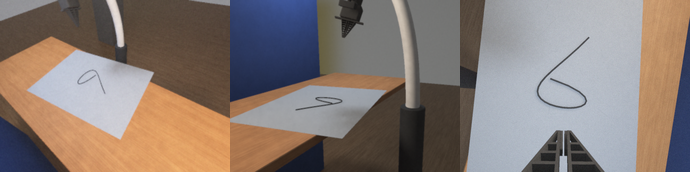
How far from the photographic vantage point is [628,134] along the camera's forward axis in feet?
1.482

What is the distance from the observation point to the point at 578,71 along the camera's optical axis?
0.409 meters

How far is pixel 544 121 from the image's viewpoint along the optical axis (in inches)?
14.70

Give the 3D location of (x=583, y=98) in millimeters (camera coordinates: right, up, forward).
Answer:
(22, -35, 410)

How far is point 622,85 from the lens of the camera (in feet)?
1.481

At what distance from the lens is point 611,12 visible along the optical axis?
17.70 inches

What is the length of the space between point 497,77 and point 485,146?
15.8cm

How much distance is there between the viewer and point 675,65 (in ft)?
1.707

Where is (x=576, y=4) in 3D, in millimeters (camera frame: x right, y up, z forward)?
(3, 224, 414)

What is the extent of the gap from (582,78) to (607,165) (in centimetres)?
25.1

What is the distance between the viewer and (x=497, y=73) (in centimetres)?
34.2

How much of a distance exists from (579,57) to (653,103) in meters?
0.275

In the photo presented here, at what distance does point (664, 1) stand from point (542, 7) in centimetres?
40.8

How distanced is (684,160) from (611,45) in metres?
0.517

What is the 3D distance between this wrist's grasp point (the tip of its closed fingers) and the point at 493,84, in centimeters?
29.1

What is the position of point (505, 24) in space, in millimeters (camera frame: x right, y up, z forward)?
(-168, 149, 352)

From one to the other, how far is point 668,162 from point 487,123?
2.272 feet

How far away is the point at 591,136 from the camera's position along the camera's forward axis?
41.4 cm

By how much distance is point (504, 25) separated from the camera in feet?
1.153
